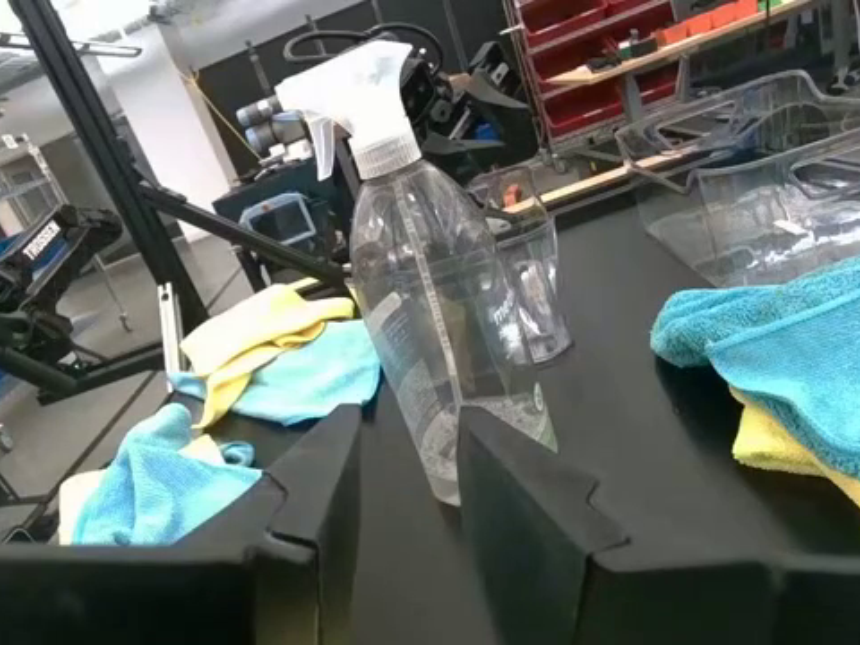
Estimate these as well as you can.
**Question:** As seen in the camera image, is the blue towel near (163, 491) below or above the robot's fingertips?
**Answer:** The blue towel near (163, 491) appears below the robot's fingertips in the camera image.

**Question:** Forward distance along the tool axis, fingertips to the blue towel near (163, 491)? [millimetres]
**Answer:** That'd be 193 mm.

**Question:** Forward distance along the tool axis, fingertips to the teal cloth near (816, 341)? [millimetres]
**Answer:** That'd be 164 mm.

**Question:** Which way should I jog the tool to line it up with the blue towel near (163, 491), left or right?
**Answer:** The blue towel near (163, 491)? left.

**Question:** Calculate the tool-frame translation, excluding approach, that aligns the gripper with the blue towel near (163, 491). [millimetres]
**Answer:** The gripper should go 128 mm to the left and 158 mm down.

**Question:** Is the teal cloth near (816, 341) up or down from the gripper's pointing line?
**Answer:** In the gripper's own frame, pointing straight at the teal cloth near (816, 341) requires the gripper to move down.

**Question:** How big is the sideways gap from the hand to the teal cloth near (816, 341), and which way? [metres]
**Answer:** 0.210 m to the right, approximately.

